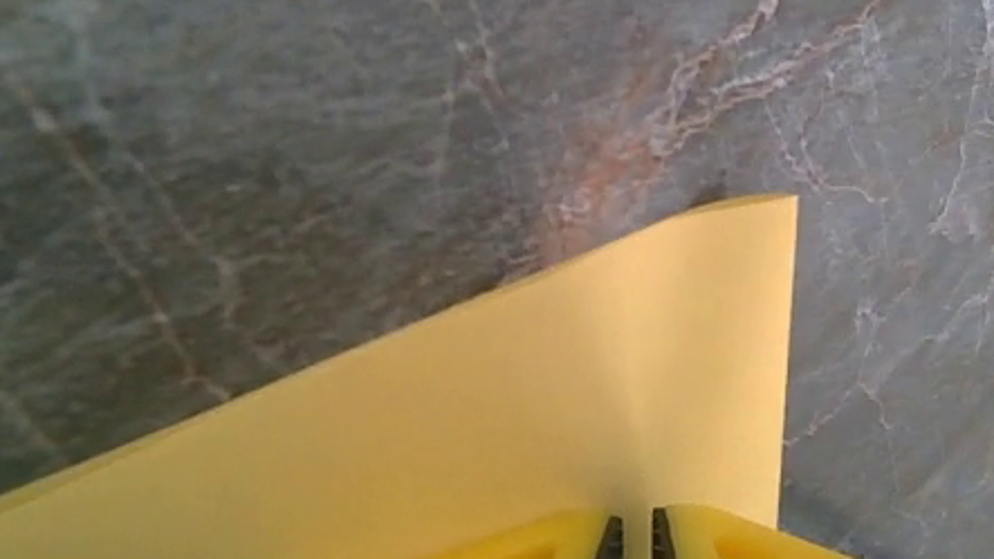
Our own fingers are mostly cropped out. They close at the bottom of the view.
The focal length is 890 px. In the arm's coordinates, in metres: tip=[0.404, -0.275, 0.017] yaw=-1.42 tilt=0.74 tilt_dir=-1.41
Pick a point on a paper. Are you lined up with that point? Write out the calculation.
Paper: pixel (615, 380)
Spot straight below the gripper: (628, 542)
Gap right in the image ≈ -0.002 m
Gap up in the image ≈ 0.022 m
Image right, in the arm's axes = (cos(yaw), sin(yaw)) = (cos(-1.42), sin(-1.42)) = (0.150, -0.989)
Image up, in the arm's axes = (-sin(yaw), cos(yaw)) = (0.989, 0.150)
Move = gap right * image right + gap up * image up = -0.002 * (0.150, -0.989) + 0.022 * (0.989, 0.150) = (0.021, 0.005) m
Target = tip + move = (0.404, -0.275) + (0.021, 0.005) = (0.425, -0.270) m
Length of the move = sqrt(0.021^2 + 0.005^2) = 0.022 m
Lined up (within 0.02 m)? 0.022 >= 0.02, so no
